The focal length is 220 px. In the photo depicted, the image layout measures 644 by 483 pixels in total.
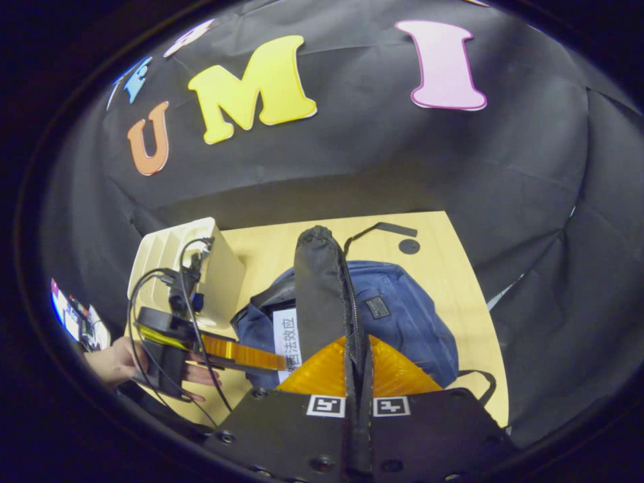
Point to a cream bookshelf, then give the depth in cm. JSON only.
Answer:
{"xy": [225, 276], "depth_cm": 51.3}

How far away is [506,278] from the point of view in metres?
0.62

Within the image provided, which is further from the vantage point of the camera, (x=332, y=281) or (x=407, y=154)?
(x=407, y=154)

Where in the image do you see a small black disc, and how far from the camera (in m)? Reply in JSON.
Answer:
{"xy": [410, 246], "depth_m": 0.542}

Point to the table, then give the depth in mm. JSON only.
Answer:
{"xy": [447, 282], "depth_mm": 433}

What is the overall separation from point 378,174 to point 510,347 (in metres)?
0.97

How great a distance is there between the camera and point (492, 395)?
0.21m

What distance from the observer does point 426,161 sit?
47.0cm

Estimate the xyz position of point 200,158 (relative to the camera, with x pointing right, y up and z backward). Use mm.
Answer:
(-396, 305, -583)

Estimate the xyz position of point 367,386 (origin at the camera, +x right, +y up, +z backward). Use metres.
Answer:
(0.017, -0.071, -0.074)

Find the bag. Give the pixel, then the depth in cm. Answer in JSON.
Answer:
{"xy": [401, 315], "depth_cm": 35.4}

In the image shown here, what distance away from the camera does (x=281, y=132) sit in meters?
0.49

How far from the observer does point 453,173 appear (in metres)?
0.48

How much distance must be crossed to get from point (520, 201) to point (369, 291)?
52.2 centimetres

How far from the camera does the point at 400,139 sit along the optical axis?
1.440 ft

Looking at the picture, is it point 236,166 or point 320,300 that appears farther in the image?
point 236,166

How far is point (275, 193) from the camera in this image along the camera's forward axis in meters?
0.63

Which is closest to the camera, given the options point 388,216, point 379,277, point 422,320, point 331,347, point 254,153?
point 331,347

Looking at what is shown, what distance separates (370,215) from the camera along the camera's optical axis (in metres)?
0.67

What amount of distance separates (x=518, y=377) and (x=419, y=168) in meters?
1.02

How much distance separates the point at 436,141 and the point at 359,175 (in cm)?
21.7
